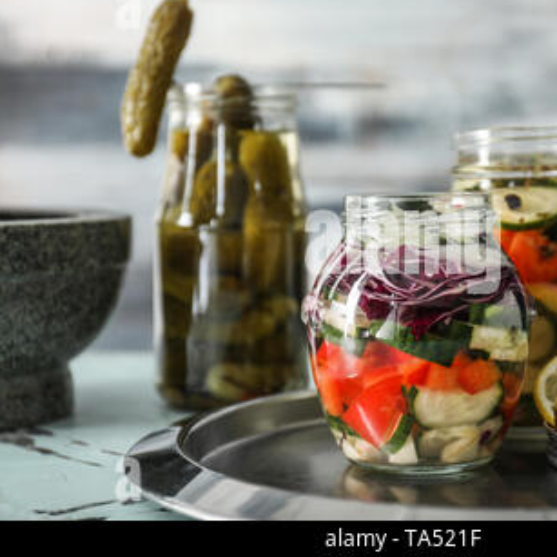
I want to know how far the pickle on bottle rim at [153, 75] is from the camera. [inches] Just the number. 26.6
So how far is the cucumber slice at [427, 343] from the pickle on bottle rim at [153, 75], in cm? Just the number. 22.7
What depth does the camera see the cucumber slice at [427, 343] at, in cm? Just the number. 53.1
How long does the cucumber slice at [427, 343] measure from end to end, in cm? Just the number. 3.6
